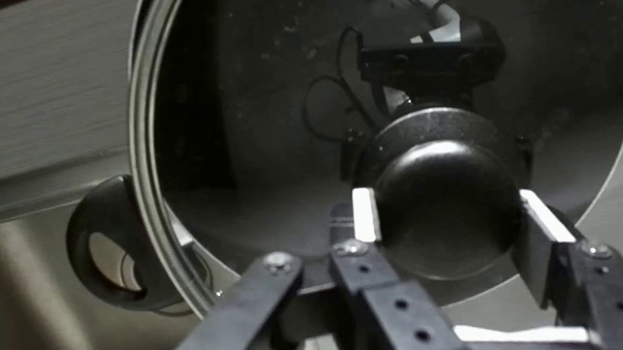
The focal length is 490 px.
> Find the depth of the spot at <48, 138>. Reply in plain English.
The spot at <48, 138> sits about 15.3 in away.
> Would the spot at <348, 310> be more than 2.7 in from the camera in this shot? True or false?
True
> If I'm looking through this camera, how far away is the spot at <503, 196>? Reply in plain English.
Somewhere near 5.7 in.
> How far apart, point to point, are the spot at <576, 296> and the spot at <48, 138>? Reply in plain English.
They're about 15.2 in apart.
